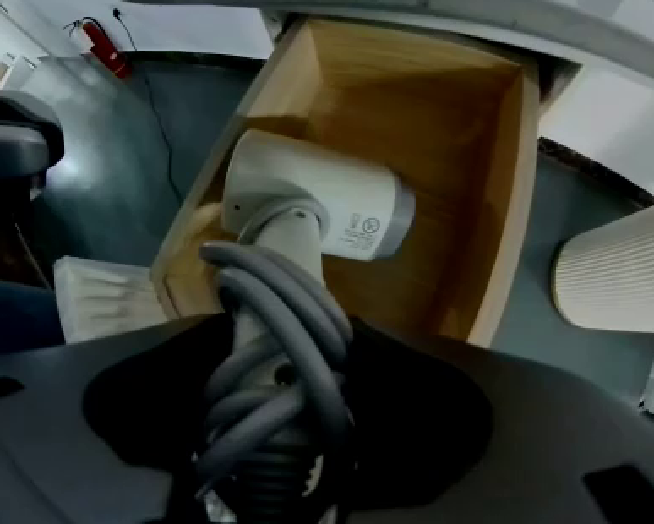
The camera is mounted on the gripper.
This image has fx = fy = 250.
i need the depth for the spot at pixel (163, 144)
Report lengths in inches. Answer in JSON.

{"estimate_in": 39.7}

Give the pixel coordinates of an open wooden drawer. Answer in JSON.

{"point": [474, 114]}

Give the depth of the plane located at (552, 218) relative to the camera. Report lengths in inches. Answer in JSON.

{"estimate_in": null}

